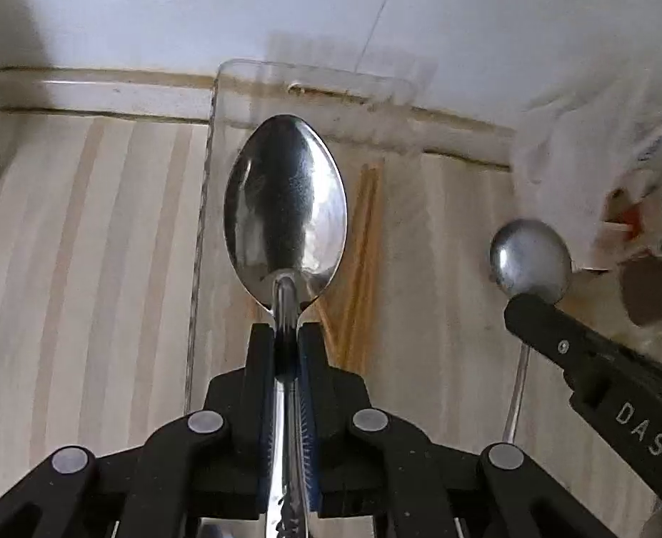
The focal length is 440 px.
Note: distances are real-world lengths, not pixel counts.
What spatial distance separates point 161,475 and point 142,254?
0.901 feet

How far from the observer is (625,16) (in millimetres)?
224

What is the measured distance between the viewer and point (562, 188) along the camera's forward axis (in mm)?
294

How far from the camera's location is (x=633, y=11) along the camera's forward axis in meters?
0.22

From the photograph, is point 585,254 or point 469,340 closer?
point 585,254

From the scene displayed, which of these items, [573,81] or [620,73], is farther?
[573,81]

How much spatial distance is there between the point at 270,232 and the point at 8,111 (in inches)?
14.17

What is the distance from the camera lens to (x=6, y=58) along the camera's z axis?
0.26 m

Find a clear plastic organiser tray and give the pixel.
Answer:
[208, 193]

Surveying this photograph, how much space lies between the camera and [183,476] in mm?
65

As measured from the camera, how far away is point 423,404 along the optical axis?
1.097ft

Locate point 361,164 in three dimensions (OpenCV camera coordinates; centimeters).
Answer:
(2.7, -8.9, 37.3)

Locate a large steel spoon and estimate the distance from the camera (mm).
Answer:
(284, 208), 120 mm

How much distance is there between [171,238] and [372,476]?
282 millimetres

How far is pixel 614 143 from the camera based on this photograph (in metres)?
0.27

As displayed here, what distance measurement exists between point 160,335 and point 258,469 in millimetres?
249

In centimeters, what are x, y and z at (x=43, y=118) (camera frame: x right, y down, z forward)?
(-25.4, -13.0, 31.5)

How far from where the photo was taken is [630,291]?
283 mm
